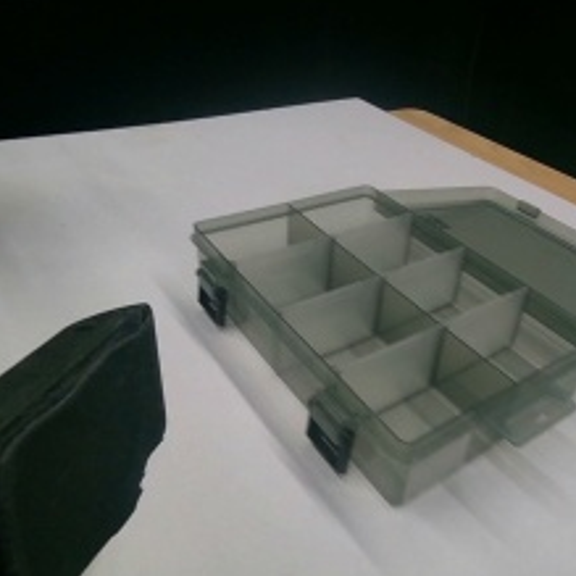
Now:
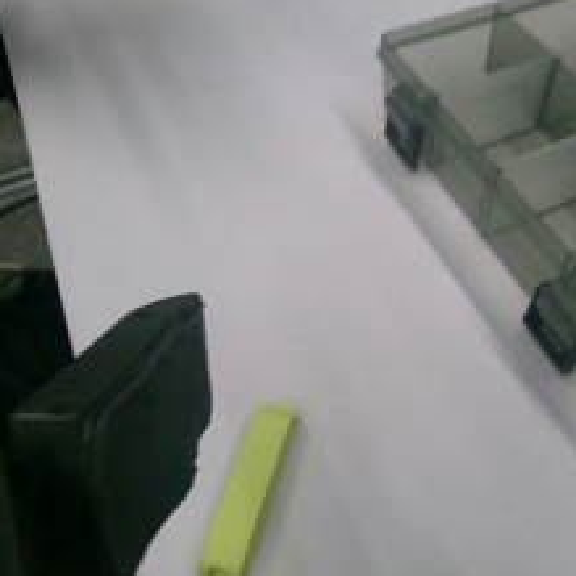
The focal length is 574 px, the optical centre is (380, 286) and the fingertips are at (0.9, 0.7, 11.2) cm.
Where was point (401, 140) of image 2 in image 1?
[211, 304]
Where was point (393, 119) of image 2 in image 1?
[203, 287]
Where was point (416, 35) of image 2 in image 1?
[223, 225]
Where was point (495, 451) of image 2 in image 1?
[280, 548]
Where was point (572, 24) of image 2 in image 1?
[353, 220]
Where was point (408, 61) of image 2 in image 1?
[215, 242]
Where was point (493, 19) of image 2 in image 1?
[288, 214]
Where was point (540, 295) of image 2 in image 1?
[313, 407]
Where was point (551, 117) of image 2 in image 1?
[336, 283]
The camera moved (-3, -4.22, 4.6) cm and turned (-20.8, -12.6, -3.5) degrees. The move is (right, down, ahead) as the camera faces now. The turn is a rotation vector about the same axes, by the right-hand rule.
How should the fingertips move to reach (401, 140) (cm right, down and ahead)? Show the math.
In image 1: (211, 304)
Lens distortion: small
Corrected for the turn = (211, 304) rotated by (20.8, 12.6, 3.5) degrees = (343, 84)
Parallax in x = 343 - 401 = -58 px
Pixels from centre = 343 - 380 = -37 px
Depth = (focal length · move right - pixels from centre · move ahead) / parallax = (574 · (-3) - (-37) · 4.6) / (-58) = (-1722 - (-170.2)) / (-58) = -1551.8 / (-58) = 26.8 cm
Right of the camera = (x - centre x) · depth / focal length = (401 - 380) · 26.8 / 574 = 1.0 cm
Down from the camera = (y - centre y) · depth / focal length = (140 - 286) · 26.8 / 574 = -6.8 cm
Offset = (right, down, depth) - fingertips = (1.0, -6.8, 26.8) - (0.9, 0.7, 11.2) = (0.1, -7.5, 15.6) cm
Between the fingers? no
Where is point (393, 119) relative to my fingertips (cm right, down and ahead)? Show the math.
In image 1: (203, 287)
Lens distortion: small
Corrected for the turn = (203, 287) rotated by (20.8, 12.6, 3.5) degrees = (335, 66)
Parallax in x = 335 - 393 = -58 px
Pixels from centre = 335 - 380 = -45 px
Depth = (focal length · move right - pixels from centre · move ahead) / parallax = (574 · (-3) - (-45) · 4.6) / (-58) = (-1722 - (-207)) / (-58) = -1515 / (-58) = 26.1 cm
Right of the camera = (x - centre x) · depth / focal length = (393 - 380) · 26.1 / 574 = 0.6 cm
Down from the camera = (y - centre y) · depth / focal length = (119 - 286) · 26.1 / 574 = -7.6 cm
Offset = (right, down, depth) - fingertips = (0.6, -7.6, 26.1) - (0.9, 0.7, 11.2) = (-0.3, -8.3, 14.9) cm
Between the fingers? no
